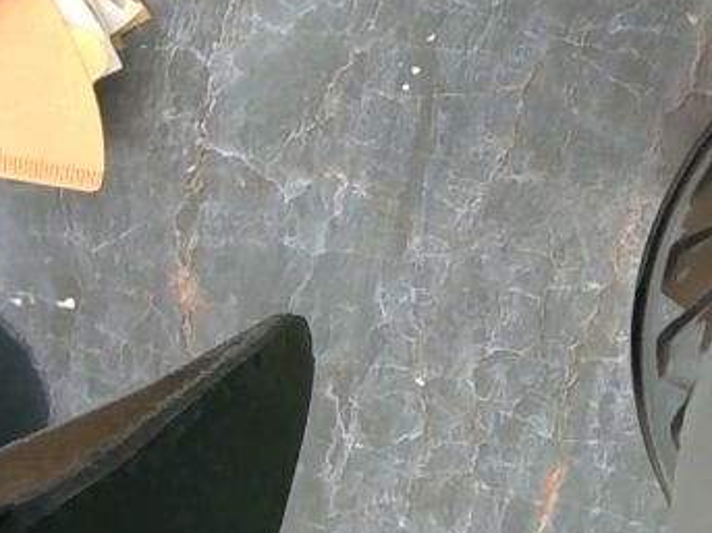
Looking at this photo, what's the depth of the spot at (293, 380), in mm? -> 148 mm
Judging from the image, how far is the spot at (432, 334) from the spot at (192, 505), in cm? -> 25.1 cm
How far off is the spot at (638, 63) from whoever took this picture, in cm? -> 30.3 cm
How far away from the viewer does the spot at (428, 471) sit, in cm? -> 37.2 cm
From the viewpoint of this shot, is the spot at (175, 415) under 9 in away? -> yes
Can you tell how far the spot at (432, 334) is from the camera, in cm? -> 35.8 cm
